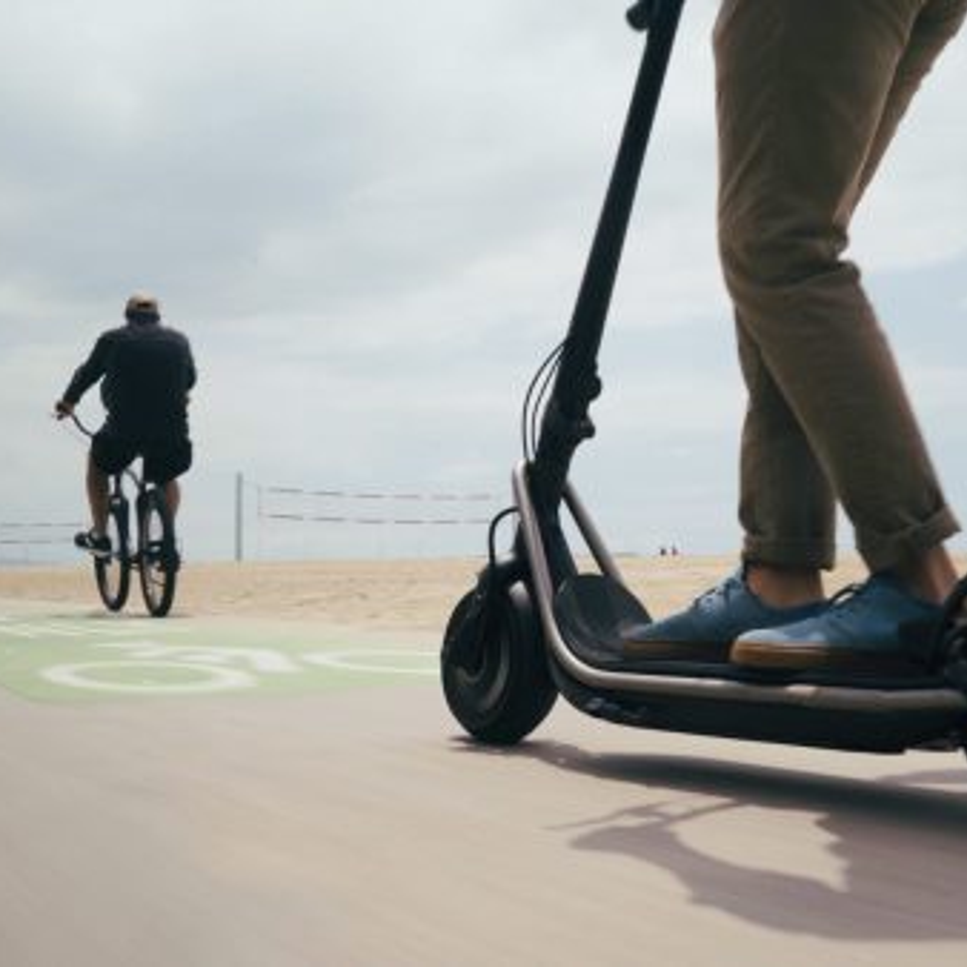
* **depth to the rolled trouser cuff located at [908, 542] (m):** 1.9
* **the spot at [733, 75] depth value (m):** 2.0
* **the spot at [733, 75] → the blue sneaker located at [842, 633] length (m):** 0.7
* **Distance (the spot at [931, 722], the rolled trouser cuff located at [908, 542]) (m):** 0.2
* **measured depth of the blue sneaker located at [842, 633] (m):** 1.9
